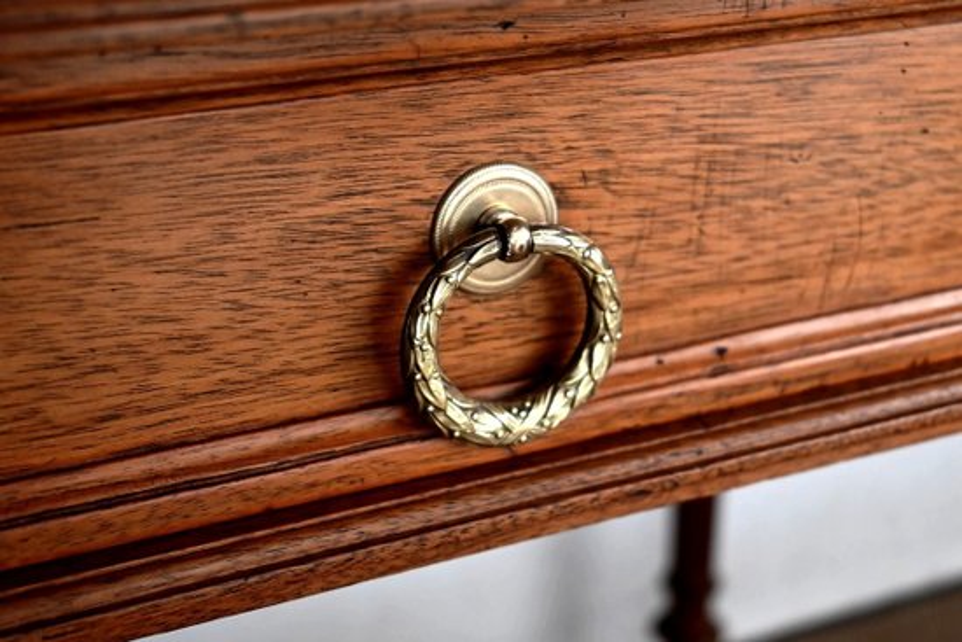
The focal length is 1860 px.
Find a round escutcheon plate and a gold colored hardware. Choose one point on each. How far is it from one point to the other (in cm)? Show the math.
Round escutcheon plate: at (487, 200), depth ≈ 42.8 cm
Gold colored hardware: at (555, 394), depth ≈ 44.3 cm
Difference in the image plane ≈ 4.8 cm
Depth difference = 44.3 - 42.8 = 1.5 cm
Straight-line distance = √(difference in the image plane² + depth difference²) = √(4.8² + 1.5²) = 5.0 cm
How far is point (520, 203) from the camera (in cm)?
43.2
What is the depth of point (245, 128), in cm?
39.8
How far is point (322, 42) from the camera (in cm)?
39.1
